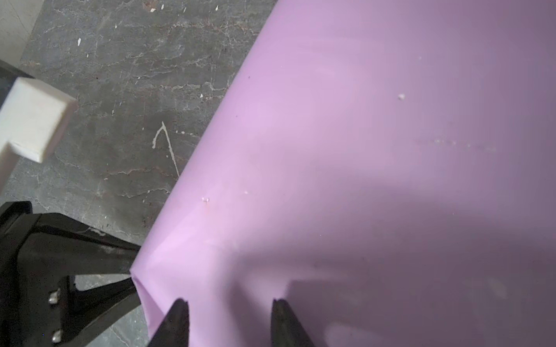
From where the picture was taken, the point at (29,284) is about 106 millimetres away.
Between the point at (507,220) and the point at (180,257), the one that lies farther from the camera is the point at (180,257).
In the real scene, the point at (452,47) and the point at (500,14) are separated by 13 millimetres, point to point.
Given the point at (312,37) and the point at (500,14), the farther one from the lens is the point at (312,37).
